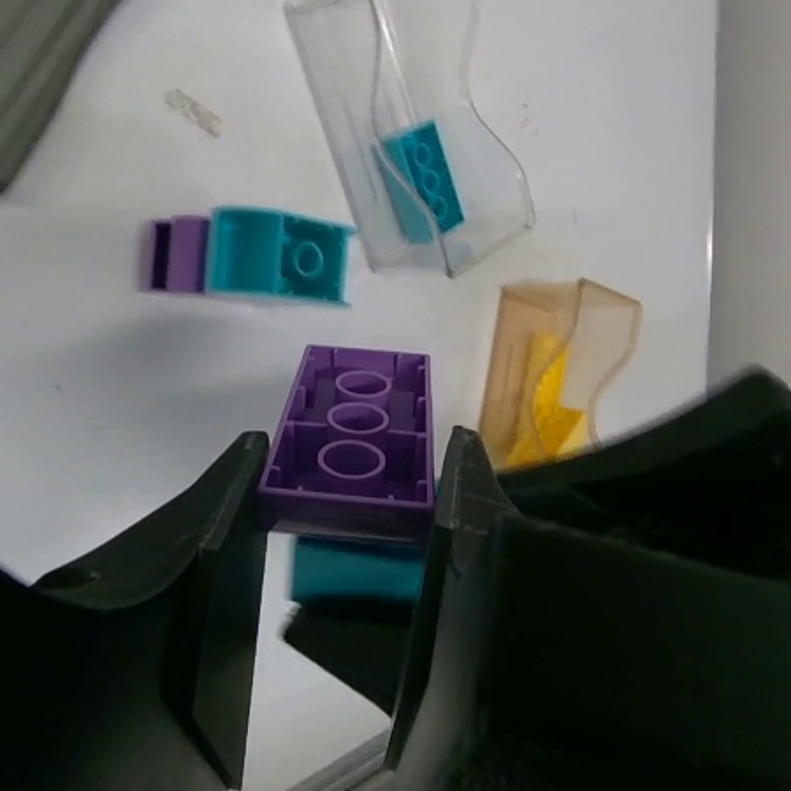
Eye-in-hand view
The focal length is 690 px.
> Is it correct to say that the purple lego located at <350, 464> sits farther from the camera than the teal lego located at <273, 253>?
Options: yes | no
no
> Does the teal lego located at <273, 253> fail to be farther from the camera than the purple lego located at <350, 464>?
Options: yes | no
no
